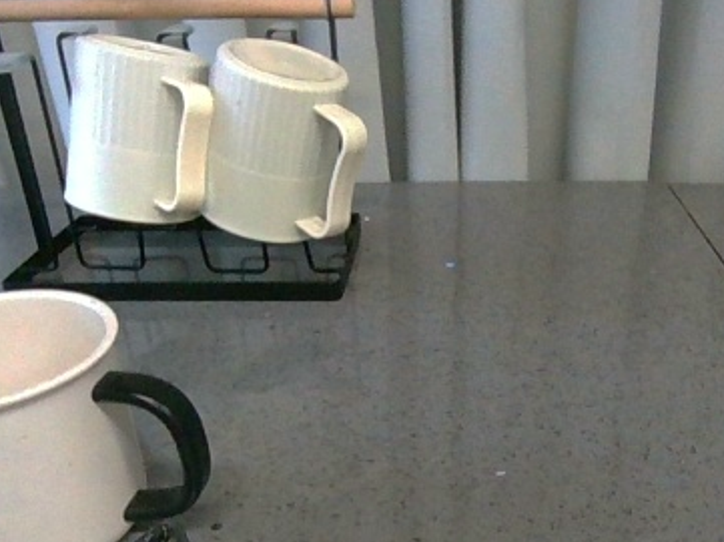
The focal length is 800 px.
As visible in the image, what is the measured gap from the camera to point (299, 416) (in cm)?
40.3

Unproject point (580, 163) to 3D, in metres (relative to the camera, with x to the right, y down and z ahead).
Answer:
(0.203, -0.099, 0.739)

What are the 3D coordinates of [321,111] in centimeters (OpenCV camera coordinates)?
(-2.1, -8.6, 45.3)

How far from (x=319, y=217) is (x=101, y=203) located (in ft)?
0.420

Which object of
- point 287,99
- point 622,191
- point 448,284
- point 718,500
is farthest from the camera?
point 622,191

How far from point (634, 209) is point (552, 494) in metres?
0.381

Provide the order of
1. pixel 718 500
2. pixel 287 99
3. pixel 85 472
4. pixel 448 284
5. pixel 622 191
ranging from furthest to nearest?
pixel 622 191 → pixel 448 284 → pixel 287 99 → pixel 718 500 → pixel 85 472

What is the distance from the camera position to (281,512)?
0.336 m

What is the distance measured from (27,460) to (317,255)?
319 mm

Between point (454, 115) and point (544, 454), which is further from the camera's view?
point (454, 115)

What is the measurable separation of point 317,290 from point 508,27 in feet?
1.029

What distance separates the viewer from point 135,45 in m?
0.496

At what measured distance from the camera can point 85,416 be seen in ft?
0.958

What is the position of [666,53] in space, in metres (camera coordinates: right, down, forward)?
(0.267, -0.190, 0.701)

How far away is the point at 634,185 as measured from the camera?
0.714m

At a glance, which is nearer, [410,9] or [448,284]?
[448,284]

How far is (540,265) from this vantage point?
1.840ft

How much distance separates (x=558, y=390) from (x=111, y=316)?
8.86 inches

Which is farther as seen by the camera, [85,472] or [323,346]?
[323,346]

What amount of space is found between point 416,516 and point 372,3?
0.500 m

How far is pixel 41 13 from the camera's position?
1.741 ft

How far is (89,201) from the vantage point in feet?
1.612

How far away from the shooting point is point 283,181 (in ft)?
1.546
